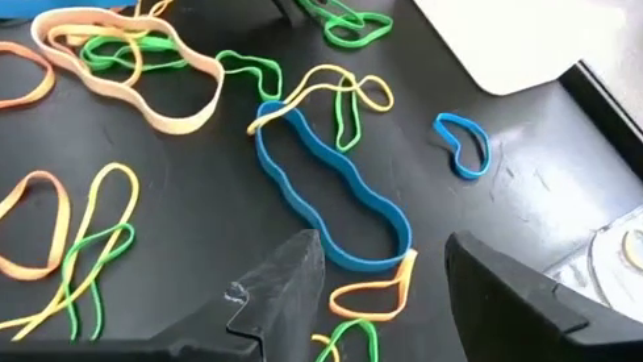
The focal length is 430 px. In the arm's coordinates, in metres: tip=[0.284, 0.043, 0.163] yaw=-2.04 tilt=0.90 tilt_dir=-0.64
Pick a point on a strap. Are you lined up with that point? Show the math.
Strap: at (20, 273)
Where the gripper would land if lowered straight down: (303, 350)
Gap right in the image ≈ -0.159 m
Gap up in the image ≈ 0.031 m
Image right, in the arm's axes = (cos(yaw), sin(yaw)) = (cos(-2.04), sin(-2.04)) = (-0.452, -0.892)
Image up, in the arm's axes = (-sin(yaw), cos(yaw)) = (0.892, -0.452)
Move = gap right * image right + gap up * image up = -0.159 * (-0.452, -0.892) + 0.031 * (0.892, -0.452) = (0.100, 0.128) m
New position = tip + move = (0.284, 0.043) + (0.100, 0.128) = (0.384, 0.171) m
Distance to move = sqrt(0.100^2 + 0.128^2) = 0.162 m
Lined up (within 0.02 m)? 0.162 >= 0.02, so no
